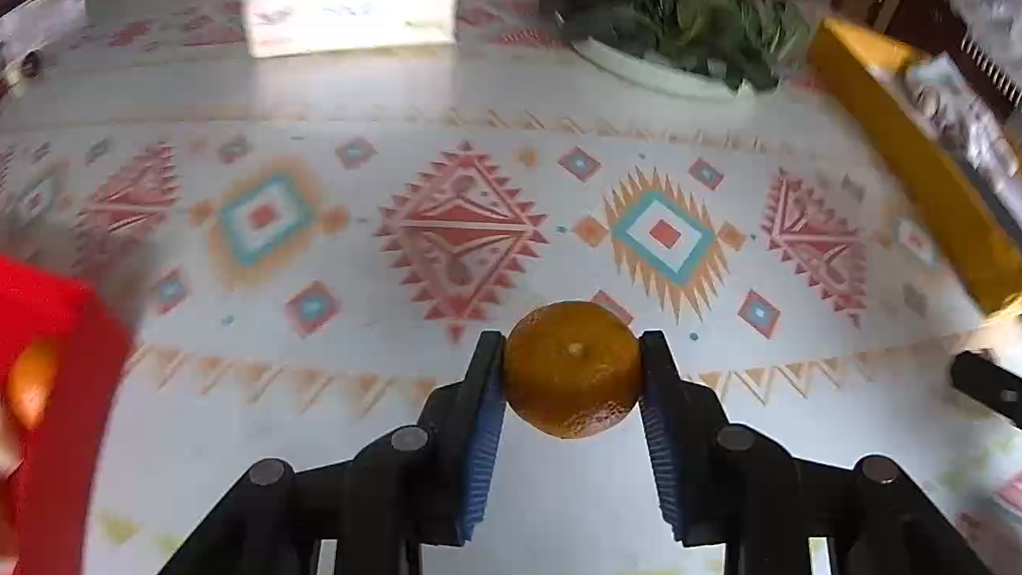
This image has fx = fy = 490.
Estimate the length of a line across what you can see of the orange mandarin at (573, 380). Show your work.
Real size ≈ 3.4 cm
Edges: (573, 300), (573, 439)
Apparent size = 439 − 300 = 139 px
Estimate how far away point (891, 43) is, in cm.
41.4
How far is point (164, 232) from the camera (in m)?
0.166
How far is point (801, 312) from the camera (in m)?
0.204
